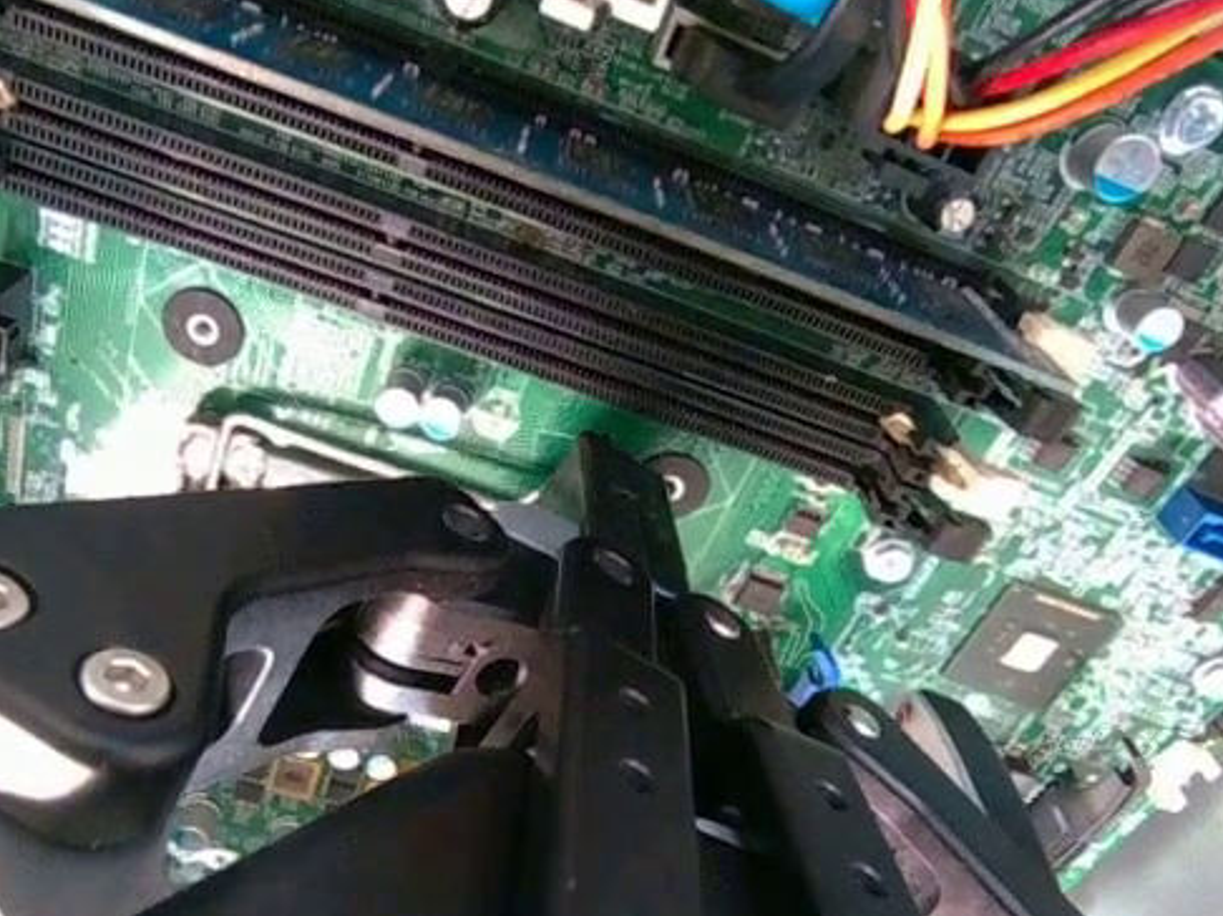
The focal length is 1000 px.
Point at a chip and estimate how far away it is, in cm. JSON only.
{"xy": [1038, 635], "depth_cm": 17.2}
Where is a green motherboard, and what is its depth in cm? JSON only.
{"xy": [104, 393], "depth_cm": 15.5}
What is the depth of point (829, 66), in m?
0.092
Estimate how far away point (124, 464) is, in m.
0.162
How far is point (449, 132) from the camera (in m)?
0.102
